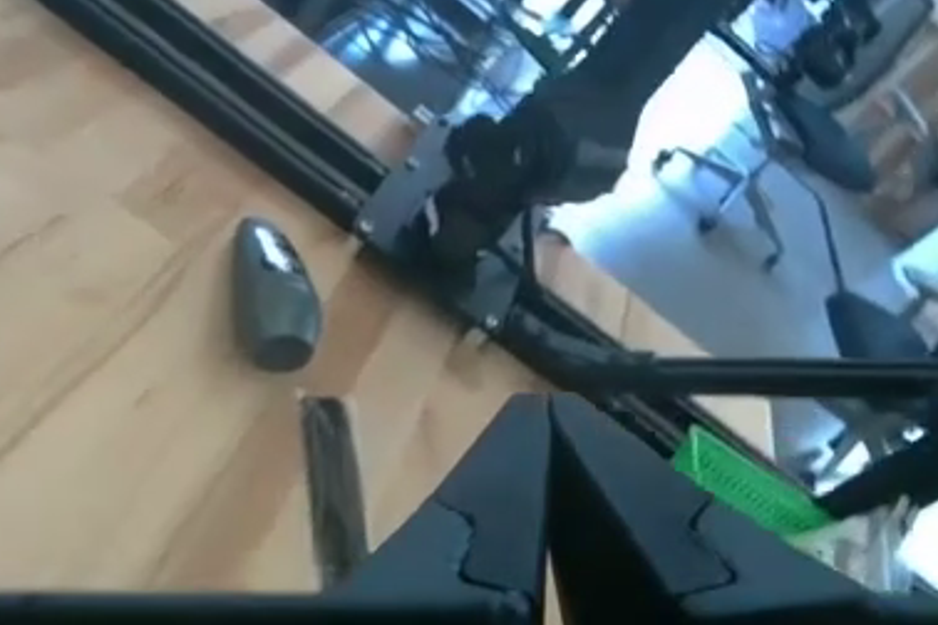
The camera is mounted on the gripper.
Please check if the pod at <274, 291>'s width goes beyond 0.02 m. (yes/no)
=> yes
